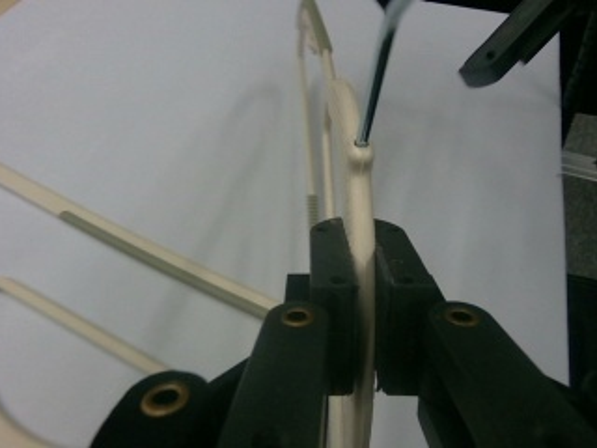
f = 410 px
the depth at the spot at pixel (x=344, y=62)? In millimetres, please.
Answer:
351 millimetres
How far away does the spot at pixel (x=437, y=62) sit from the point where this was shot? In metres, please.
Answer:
0.356 metres
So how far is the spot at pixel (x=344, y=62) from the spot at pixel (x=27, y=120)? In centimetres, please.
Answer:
25.3 centimetres
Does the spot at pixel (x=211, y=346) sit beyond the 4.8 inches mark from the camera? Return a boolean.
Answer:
true
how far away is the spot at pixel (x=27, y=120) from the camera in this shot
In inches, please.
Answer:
12.2 inches
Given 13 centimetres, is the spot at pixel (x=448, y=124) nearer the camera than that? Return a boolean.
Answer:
false
